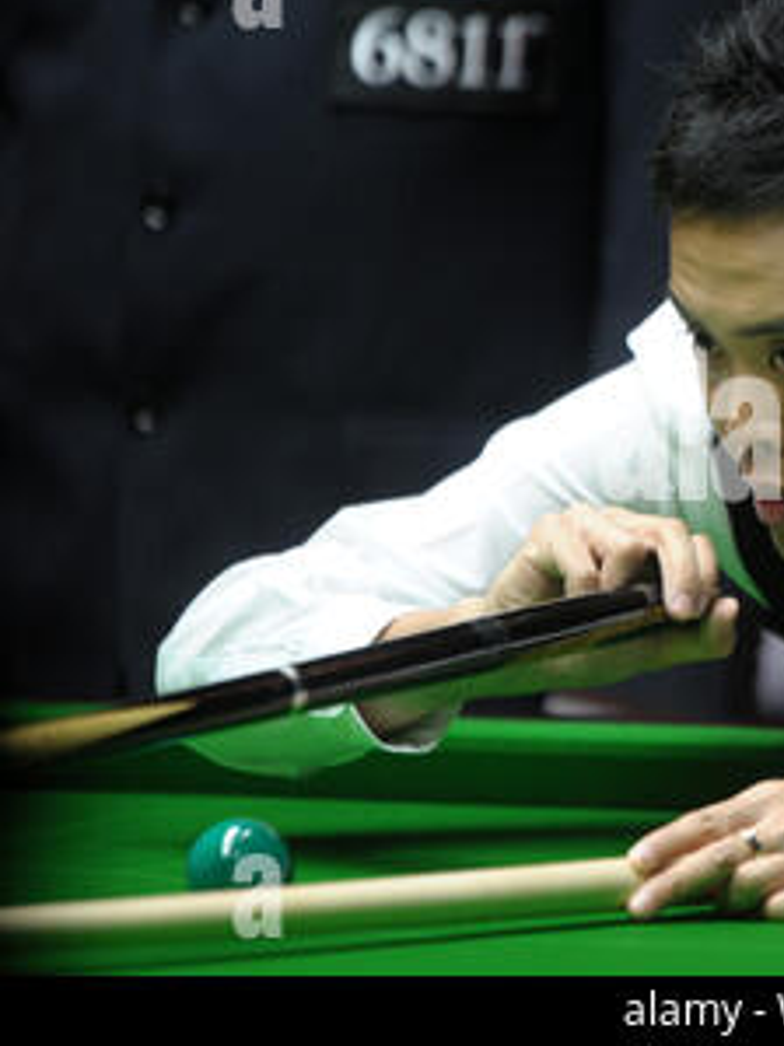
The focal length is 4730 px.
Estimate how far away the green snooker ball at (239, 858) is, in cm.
405.5
